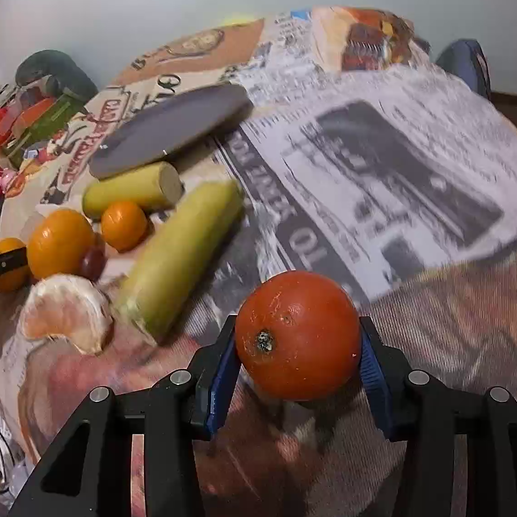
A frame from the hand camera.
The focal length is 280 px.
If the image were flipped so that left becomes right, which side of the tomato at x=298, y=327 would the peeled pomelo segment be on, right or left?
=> right
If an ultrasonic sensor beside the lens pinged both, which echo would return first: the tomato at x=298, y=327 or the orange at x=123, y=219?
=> the tomato
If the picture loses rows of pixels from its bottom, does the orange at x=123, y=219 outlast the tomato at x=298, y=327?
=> yes
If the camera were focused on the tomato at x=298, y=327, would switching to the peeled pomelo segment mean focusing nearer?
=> no
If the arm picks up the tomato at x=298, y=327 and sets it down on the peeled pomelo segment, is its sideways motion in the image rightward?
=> no
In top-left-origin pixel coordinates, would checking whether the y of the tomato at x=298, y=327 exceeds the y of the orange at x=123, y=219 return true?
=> yes
